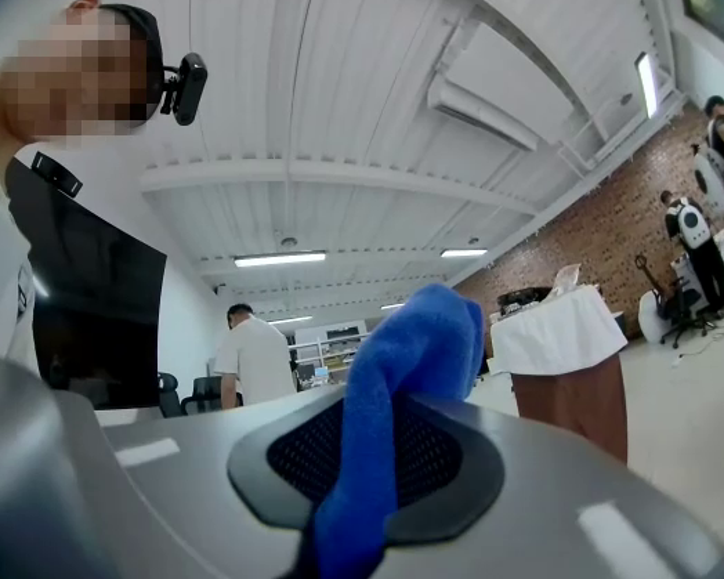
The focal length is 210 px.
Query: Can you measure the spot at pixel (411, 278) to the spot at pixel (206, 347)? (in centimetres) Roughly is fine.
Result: around 458 centimetres
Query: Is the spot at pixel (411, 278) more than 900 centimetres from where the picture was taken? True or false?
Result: false
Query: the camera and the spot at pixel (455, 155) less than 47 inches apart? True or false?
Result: false
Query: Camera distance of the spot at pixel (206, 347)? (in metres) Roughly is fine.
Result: around 2.75 metres
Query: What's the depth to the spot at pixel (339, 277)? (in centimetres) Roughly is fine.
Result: around 444 centimetres
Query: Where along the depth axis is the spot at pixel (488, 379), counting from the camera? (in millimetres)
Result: around 3607 millimetres
